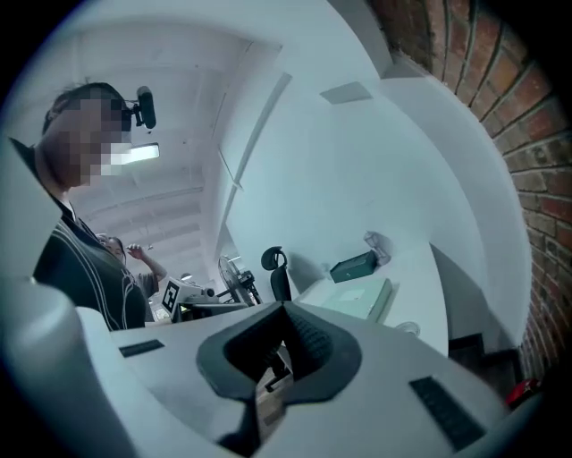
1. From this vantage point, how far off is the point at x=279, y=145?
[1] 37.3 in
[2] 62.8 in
[1] 37.3 in
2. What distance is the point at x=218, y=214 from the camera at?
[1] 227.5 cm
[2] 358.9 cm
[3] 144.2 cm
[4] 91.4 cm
[1] 227.5 cm
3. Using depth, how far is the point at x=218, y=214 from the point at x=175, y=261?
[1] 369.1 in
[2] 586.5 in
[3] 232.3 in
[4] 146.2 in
[4] 146.2 in
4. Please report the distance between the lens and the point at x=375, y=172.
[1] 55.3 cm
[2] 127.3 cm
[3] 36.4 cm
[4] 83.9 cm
[1] 55.3 cm
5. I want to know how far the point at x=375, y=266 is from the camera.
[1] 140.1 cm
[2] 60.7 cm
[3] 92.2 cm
[2] 60.7 cm
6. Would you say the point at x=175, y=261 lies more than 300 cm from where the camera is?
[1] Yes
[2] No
[1] Yes
